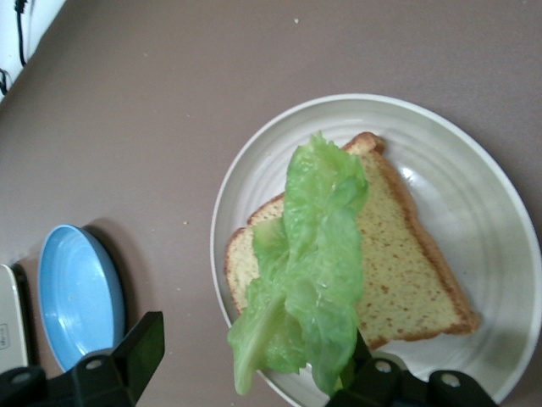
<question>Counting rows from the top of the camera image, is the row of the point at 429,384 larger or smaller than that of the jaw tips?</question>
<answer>Larger</answer>
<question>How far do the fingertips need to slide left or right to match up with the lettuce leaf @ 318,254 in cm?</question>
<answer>Right by 2.8 cm</answer>
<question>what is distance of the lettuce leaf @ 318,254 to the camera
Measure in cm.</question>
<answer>~12.6 cm</answer>
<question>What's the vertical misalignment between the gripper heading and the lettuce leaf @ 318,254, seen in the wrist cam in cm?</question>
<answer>Up by 4.5 cm</answer>
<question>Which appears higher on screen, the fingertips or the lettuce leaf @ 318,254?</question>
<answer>The lettuce leaf @ 318,254</answer>
